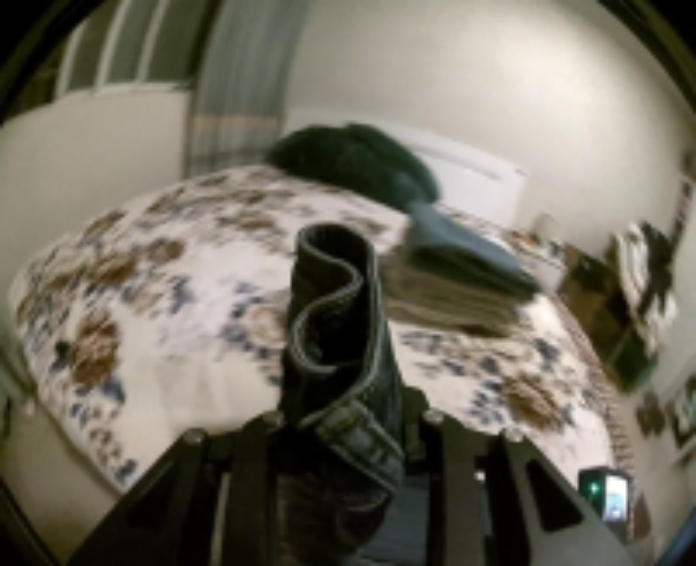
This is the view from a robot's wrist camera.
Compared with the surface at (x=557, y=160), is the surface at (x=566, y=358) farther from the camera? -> nope
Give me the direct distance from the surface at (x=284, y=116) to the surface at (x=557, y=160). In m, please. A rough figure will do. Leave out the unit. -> 2.1
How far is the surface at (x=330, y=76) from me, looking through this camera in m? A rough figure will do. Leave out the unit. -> 1.4
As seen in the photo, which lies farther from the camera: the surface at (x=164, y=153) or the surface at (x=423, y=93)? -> surface at (x=423, y=93)
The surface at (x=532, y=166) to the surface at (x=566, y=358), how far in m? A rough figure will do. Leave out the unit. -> 1.6
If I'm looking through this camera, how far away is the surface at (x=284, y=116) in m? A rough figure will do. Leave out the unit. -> 1.6
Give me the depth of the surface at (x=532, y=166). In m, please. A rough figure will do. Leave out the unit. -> 1.4
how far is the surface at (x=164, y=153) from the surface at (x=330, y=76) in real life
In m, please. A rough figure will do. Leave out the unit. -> 1.3
